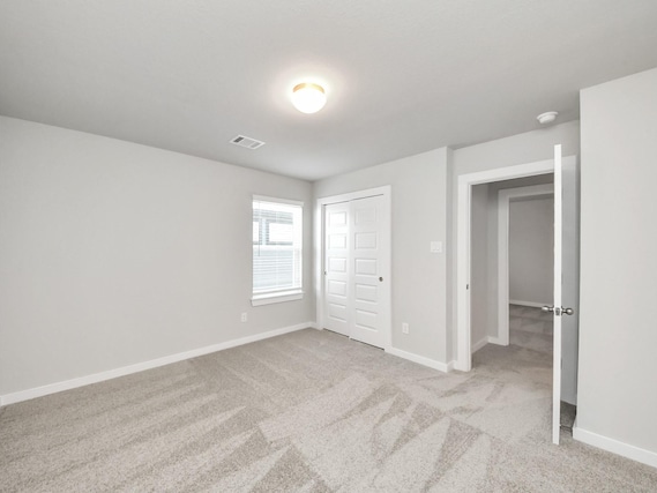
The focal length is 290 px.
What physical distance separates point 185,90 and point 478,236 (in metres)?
3.67

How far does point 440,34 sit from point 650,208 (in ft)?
5.53

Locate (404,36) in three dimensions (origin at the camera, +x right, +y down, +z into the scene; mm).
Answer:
(400, -1107, 1510)

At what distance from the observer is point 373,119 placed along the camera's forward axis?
248cm

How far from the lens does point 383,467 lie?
5.69 ft

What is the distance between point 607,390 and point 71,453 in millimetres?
3558

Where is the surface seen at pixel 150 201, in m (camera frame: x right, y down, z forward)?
(-1.98, -0.50, 3.18)

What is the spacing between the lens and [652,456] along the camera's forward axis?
176 cm

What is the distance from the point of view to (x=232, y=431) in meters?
2.07

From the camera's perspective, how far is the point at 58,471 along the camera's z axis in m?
1.70

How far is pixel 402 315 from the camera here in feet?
11.7

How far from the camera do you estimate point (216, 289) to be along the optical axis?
3.71 m

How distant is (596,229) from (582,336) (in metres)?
0.75

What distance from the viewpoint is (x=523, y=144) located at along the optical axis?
2761mm

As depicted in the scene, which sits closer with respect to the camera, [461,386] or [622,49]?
[622,49]

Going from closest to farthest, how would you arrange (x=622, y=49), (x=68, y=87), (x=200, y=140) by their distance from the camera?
(x=622, y=49) → (x=68, y=87) → (x=200, y=140)

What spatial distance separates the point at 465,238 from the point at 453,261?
287 mm

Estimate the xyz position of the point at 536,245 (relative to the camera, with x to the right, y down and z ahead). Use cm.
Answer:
(486, -3, 671)

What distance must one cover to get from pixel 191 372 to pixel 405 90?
10.9 feet

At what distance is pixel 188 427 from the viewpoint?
2111 millimetres

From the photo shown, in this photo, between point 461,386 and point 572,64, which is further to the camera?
point 461,386

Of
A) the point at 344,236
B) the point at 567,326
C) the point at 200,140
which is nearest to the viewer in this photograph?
the point at 567,326
